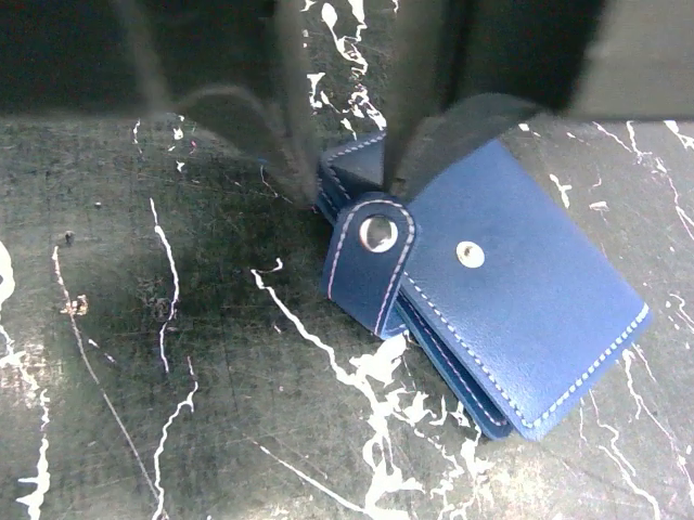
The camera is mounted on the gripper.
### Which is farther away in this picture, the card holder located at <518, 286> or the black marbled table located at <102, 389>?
The card holder.

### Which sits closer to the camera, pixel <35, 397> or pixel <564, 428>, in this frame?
Pixel <35, 397>.

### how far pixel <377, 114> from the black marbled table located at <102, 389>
13.7 cm.

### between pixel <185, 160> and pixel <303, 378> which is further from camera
Pixel <185, 160>.

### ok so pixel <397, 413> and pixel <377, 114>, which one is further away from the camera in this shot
Pixel <377, 114>.

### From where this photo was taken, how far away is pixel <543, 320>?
13.9 cm.

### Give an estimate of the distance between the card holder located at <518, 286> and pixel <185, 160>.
11.3 cm.

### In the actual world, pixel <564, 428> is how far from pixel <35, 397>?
15.0 cm.

